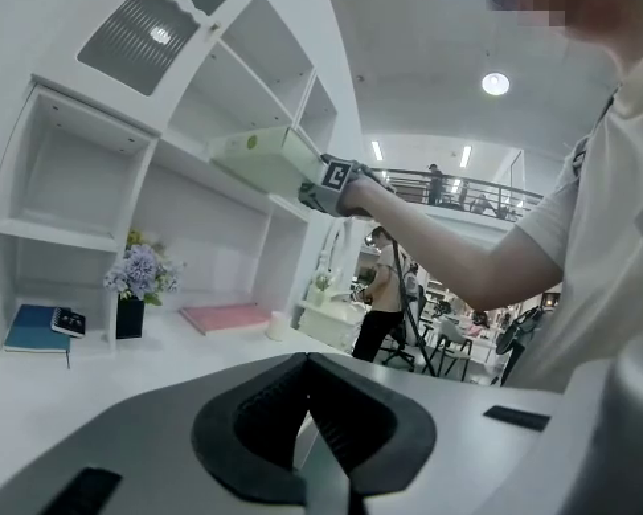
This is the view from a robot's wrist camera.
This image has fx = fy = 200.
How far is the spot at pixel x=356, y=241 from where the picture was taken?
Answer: About 2.405 metres.
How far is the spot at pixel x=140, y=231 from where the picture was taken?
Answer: About 0.491 metres.
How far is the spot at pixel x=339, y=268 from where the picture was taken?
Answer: About 2.094 metres.
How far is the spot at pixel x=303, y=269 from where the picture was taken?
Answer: About 1.457 metres.
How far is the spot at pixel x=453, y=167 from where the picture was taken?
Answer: About 4.423 metres.
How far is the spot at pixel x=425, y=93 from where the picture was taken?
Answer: About 3.759 metres.
